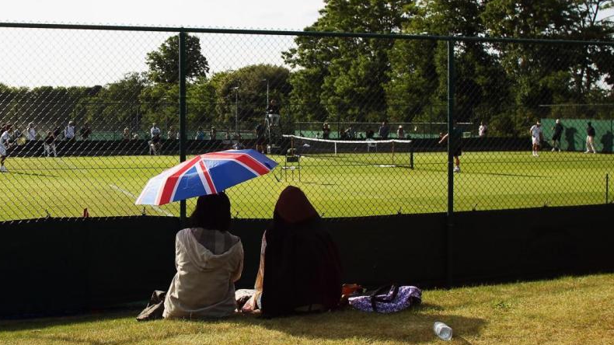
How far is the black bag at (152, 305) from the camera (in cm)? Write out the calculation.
Edge pixels: (164, 291), (144, 321)
True span ≈ 32.6 cm
Apparent span = √((164 - 144)² + (321 - 291)²) = 36 px
Focal length ≈ 690 px
Distance from the camera = focal length · true span / apparent span = 690 · 32.6 / 36 = 624.8 cm
